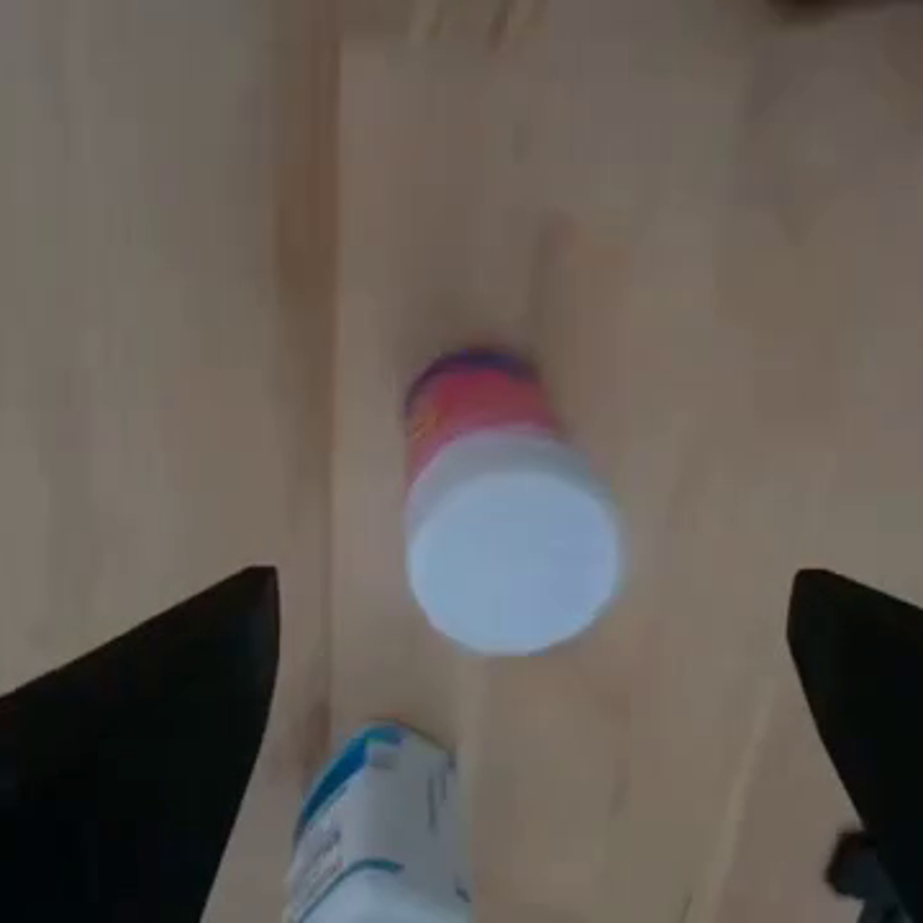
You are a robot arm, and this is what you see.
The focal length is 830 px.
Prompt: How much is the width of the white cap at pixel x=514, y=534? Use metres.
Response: Around 0.037 metres

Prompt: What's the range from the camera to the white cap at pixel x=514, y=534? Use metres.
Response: Around 0.145 metres

